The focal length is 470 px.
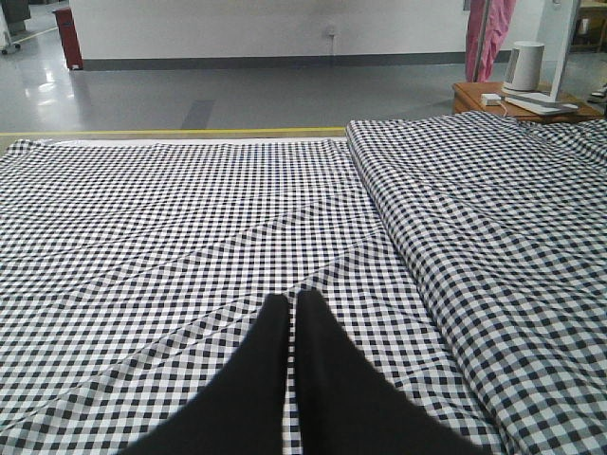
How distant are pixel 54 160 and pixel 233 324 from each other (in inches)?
36.95

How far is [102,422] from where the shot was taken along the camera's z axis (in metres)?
0.604

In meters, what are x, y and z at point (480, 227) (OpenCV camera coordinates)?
(0.341, 0.036, 0.855)

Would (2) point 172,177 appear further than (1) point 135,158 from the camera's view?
No

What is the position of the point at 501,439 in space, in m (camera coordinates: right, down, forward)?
(0.244, 0.272, 0.552)

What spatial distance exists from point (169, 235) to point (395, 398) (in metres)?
0.971

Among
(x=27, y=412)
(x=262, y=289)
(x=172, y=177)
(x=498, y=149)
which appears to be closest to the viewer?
(x=27, y=412)

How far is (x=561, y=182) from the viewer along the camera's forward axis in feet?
3.250

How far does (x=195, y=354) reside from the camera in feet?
2.291

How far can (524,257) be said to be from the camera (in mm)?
771

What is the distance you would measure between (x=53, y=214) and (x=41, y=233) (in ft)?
0.281

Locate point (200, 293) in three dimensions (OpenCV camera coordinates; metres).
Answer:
(-0.163, 0.152, 0.827)

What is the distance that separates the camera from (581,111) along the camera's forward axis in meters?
1.681

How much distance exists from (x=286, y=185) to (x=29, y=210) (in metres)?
0.616

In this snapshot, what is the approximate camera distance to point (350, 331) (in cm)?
74.2

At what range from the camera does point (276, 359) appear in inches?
3.31

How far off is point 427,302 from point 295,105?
316.0cm

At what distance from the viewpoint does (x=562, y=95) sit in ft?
6.062

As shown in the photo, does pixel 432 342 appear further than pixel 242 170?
No

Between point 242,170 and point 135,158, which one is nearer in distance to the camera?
point 242,170

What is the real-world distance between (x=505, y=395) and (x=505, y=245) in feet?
1.027

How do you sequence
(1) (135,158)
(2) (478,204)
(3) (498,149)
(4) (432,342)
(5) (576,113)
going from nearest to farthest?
1. (4) (432,342)
2. (2) (478,204)
3. (3) (498,149)
4. (1) (135,158)
5. (5) (576,113)

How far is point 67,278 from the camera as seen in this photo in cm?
87.6
